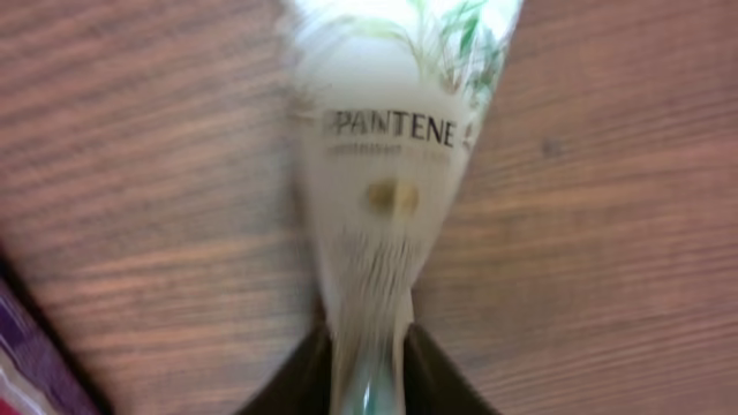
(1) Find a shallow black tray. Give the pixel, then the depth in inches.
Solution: I'd need a view that shows the shallow black tray, and this one doesn't.
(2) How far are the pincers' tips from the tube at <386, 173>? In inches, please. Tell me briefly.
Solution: From the fingertips, the distance to the tube at <386, 173> comes to 2.1 inches.
